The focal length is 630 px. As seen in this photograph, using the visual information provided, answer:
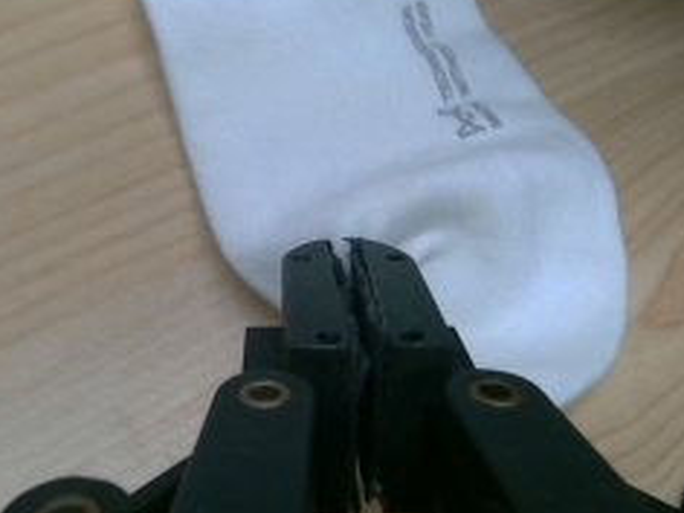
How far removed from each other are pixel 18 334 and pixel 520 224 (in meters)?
0.095

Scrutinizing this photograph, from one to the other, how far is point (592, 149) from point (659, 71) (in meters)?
0.039

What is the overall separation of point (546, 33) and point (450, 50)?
1.27 inches

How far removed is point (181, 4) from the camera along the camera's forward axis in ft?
0.469

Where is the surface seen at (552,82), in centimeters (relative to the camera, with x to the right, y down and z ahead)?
(5.0, -4.2, 15.6)

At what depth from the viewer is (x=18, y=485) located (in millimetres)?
102

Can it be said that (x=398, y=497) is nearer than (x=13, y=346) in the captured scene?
Yes

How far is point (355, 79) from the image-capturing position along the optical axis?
0.451 ft

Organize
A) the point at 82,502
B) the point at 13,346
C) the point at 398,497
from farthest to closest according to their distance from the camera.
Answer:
the point at 13,346, the point at 398,497, the point at 82,502

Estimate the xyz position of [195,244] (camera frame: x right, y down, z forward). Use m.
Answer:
(-0.030, -0.002, 0.125)

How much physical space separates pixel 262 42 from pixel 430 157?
0.048 meters

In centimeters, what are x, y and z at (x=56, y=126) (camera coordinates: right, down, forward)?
(-6.3, -2.9, 13.3)

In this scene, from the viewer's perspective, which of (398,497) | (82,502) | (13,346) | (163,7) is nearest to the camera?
(82,502)

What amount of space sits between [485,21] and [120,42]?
0.089 metres

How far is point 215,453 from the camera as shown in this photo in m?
0.061

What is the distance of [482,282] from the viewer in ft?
0.358

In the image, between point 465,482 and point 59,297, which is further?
point 59,297

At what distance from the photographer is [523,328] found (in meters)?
0.105

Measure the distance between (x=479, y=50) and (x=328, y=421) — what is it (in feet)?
0.341

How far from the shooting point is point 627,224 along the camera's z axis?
0.450 ft

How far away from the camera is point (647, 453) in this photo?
12.0 cm

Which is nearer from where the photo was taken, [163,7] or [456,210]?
[456,210]

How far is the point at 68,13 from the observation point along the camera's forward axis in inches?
5.79
